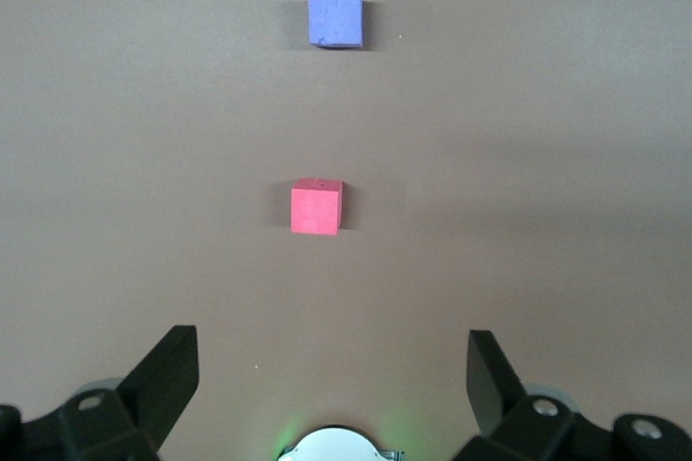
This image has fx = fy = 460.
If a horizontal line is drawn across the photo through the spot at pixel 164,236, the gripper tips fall below it.
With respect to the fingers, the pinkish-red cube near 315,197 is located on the left.
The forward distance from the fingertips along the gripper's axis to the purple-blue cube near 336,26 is 0.39 m.
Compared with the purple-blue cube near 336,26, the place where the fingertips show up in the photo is lower.
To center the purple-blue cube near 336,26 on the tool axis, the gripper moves 0.02 m left and 0.21 m up.
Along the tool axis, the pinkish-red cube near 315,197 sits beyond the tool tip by 0.42 m.
